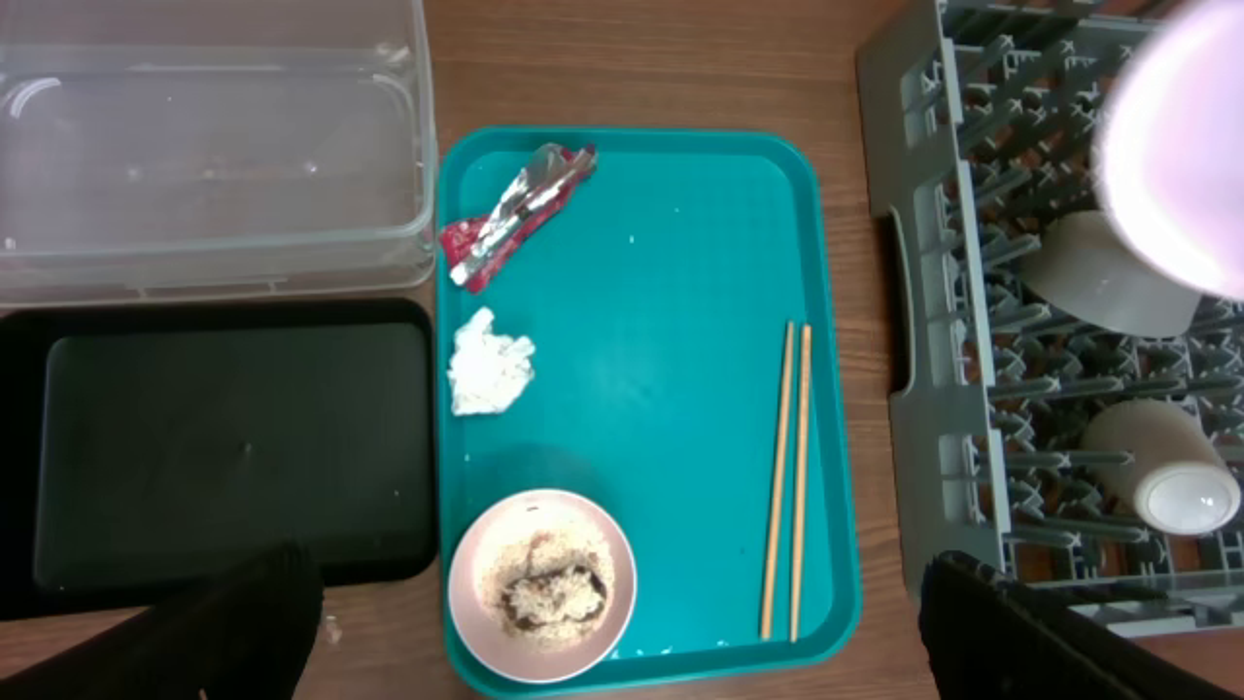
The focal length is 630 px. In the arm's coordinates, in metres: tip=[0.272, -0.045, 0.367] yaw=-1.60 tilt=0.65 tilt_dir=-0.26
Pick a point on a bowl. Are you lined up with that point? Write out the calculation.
Bowl: pixel (529, 512)
Where the gripper would land if lowered vertically: (532, 490)
Error right in the picture ≈ -0.002 m
Error up in the picture ≈ -0.016 m
Picture right, in the arm's axes = (cos(yaw), sin(yaw)) = (cos(-1.60), sin(-1.60)) = (-0.029, -1.000)
Picture up, in the arm's axes = (-sin(yaw), cos(yaw)) = (1.000, -0.029)
Move = error right * picture right + error up * picture up = -0.002 * (-0.029, -1.000) + (-0.016) * (1.000, -0.029) = (-0.016, 0.002) m
New position = tip + move = (0.272, -0.045) + (-0.016, 0.002) = (0.256, -0.043) m
Length of the move = sqrt((-0.016)^2 + 0.002^2) = 0.016 m
Lined up (within 0.02 m)? 0.016 < 0.02, so yes
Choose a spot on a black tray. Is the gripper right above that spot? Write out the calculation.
Black tray: pixel (218, 434)
Where the gripper would land if lowered vertically: (532, 490)
Error right in the picture ≈ -0.214 m
Error up in the picture ≈ 0.033 m
Picture right, in the arm's axes = (cos(yaw), sin(yaw)) = (cos(-1.60), sin(-1.60)) = (-0.029, -1.000)
Picture up, in the arm's axes = (-sin(yaw), cos(yaw)) = (1.000, -0.029)
Move = error right * picture right + error up * picture up = -0.214 * (-0.029, -1.000) + 0.033 * (1.000, -0.029) = (0.039, 0.213) m
New position = tip + move = (0.272, -0.045) + (0.039, 0.213) = (0.311, 0.168) m
Length of the move = sqrt(0.039^2 + 0.213^2) = 0.217 m
Lined up (within 0.02 m)? 0.217 >= 0.02, so no
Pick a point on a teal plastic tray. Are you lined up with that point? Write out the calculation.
Teal plastic tray: pixel (654, 288)
Where the gripper would land if lowered vertically: (532, 490)
Error right in the picture ≈ 0.090 m
Error up in the picture ≈ 0.154 m
Picture right, in the arm's axes = (cos(yaw), sin(yaw)) = (cos(-1.60), sin(-1.60)) = (-0.029, -1.000)
Picture up, in the arm's axes = (-sin(yaw), cos(yaw)) = (1.000, -0.029)
Move = error right * picture right + error up * picture up = 0.090 * (-0.029, -1.000) + 0.154 * (1.000, -0.029) = (0.151, -0.094) m
New position = tip + move = (0.272, -0.045) + (0.151, -0.094) = (0.423, -0.139) m
Length of the move = sqrt(0.151^2 + (-0.094)^2) = 0.178 m
Lined up (within 0.02 m)? 0.178 >= 0.02, so no
